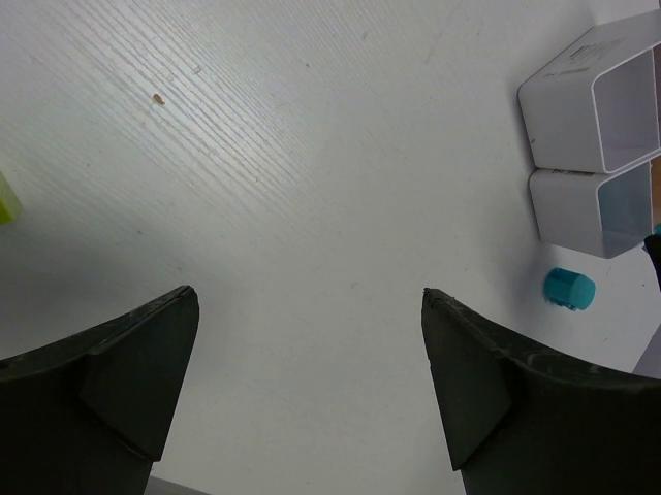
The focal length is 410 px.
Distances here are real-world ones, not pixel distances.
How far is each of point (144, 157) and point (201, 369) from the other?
0.494 ft

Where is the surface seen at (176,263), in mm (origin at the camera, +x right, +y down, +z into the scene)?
(-95, 8, 261)

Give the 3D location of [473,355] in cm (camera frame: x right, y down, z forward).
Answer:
(3.6, 2.5, 9.7)

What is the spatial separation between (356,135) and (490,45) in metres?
0.161

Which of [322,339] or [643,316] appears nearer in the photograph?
[322,339]

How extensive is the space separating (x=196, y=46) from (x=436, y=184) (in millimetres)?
224

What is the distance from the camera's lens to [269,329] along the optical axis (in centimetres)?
30.9

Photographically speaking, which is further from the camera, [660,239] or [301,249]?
[660,239]

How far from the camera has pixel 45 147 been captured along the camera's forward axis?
212 millimetres

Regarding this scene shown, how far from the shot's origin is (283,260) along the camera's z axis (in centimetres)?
30.1

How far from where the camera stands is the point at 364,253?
33.8 centimetres

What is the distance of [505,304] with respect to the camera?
1.517 ft

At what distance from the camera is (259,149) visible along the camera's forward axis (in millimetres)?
271

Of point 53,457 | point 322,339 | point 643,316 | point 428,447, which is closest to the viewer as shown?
point 53,457

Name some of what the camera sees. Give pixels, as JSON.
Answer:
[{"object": "lime lego", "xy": [6, 198]}]

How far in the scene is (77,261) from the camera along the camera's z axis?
9.16 inches

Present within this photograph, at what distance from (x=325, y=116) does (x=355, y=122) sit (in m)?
0.027

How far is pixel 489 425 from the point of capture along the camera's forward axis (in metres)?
0.088
